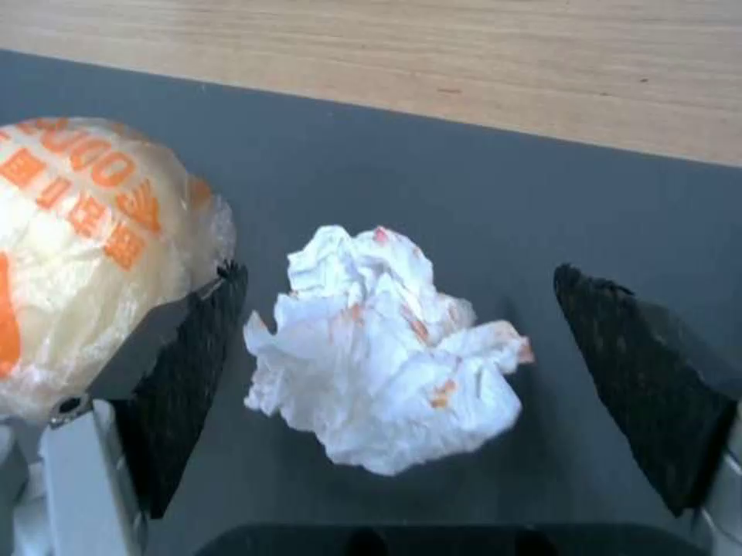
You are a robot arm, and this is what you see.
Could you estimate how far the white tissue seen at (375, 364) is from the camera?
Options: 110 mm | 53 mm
110 mm
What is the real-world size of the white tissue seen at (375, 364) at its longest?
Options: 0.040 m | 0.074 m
0.074 m
